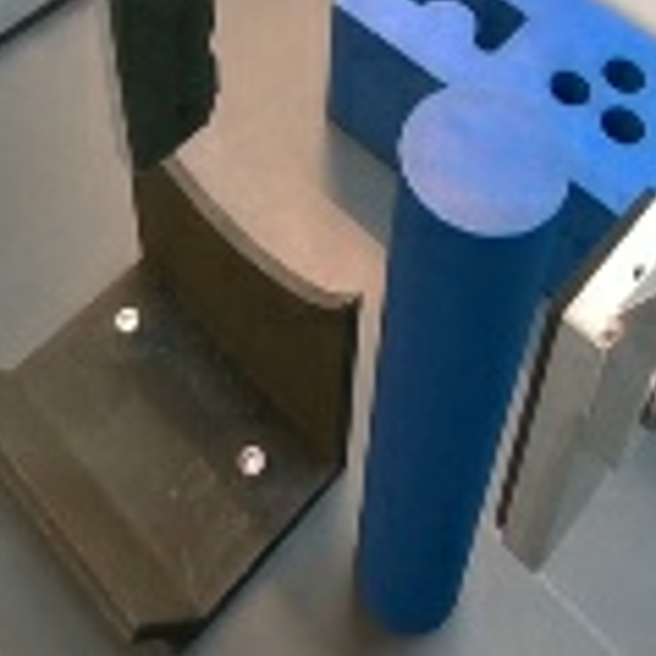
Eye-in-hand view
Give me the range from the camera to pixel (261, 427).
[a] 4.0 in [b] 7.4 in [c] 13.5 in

c

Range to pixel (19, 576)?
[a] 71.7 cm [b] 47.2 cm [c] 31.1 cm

c

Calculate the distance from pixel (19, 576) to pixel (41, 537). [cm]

1.4 cm

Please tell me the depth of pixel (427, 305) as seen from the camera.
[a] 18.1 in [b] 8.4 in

b

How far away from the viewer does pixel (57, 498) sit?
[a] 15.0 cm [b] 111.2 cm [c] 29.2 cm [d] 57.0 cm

c

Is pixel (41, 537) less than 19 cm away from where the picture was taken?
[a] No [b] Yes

a

